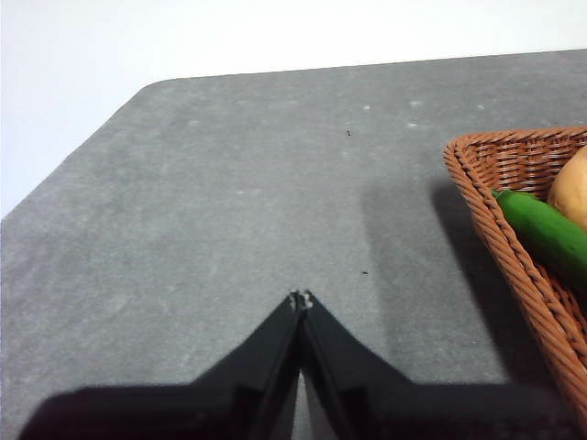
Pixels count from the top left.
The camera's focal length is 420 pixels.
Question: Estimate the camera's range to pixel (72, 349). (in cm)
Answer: approximately 27.0 cm

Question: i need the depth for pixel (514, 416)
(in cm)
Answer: approximately 5.2 cm

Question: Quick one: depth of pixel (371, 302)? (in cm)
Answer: approximately 28.2 cm

